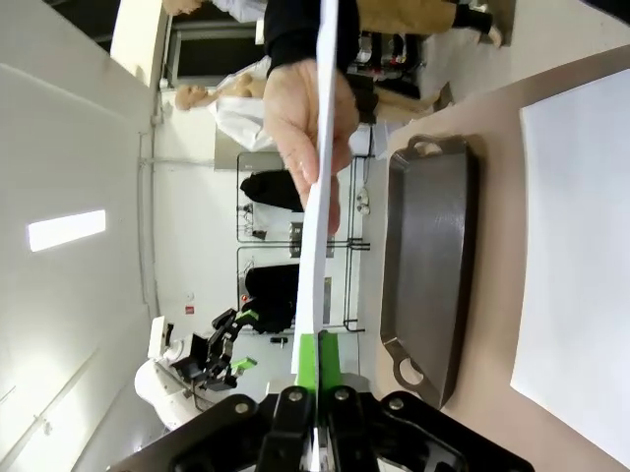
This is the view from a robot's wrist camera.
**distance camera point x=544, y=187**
Estimated at 0.29 m.

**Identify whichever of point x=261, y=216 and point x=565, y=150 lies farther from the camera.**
The farther one is point x=261, y=216.

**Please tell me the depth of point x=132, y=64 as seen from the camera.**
About 3.45 m from the camera.

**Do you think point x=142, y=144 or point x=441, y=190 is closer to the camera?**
Point x=441, y=190 is closer to the camera.

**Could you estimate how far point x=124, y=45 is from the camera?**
The camera is 3.39 m from point x=124, y=45.

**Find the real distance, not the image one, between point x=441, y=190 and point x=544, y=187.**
Somewhere around 0.22 m.

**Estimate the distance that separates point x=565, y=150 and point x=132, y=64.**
The distance is about 4.53 m.

